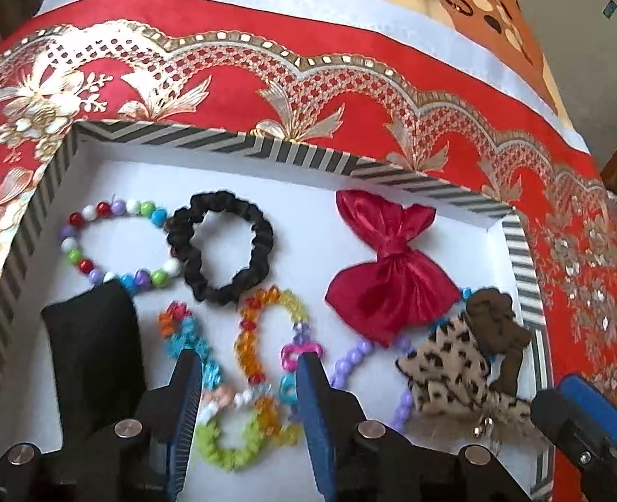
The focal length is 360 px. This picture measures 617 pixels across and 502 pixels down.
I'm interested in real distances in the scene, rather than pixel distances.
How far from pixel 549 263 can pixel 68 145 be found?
420mm

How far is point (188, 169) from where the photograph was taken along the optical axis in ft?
0.735

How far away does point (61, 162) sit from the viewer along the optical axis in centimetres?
17.1

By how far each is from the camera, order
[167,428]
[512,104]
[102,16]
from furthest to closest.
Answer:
[512,104]
[102,16]
[167,428]

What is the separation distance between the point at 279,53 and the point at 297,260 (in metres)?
0.180

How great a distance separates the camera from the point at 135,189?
0.678ft

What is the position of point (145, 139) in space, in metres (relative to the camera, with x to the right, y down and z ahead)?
(-0.099, -0.071, 0.201)

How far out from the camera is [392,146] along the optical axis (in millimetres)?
294

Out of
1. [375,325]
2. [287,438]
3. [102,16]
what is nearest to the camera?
[287,438]

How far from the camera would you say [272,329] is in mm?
193

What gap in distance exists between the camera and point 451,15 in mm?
335

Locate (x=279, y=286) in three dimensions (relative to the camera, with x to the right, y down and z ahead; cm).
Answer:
(-1.7, 2.0, 20.6)

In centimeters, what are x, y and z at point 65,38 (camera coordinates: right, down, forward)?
(-20.2, -19.7, 22.6)

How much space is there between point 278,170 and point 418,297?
0.389ft

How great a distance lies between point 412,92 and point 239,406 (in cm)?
29.0

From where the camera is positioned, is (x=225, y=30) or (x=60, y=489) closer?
(x=60, y=489)

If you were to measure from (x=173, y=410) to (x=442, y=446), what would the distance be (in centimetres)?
17.8

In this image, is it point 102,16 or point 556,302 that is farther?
point 556,302

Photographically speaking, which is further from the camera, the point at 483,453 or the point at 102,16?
the point at 102,16

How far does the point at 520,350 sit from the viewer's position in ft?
0.667

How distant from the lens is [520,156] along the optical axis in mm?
344

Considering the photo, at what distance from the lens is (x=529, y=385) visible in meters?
0.215

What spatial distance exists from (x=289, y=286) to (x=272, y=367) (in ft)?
0.160
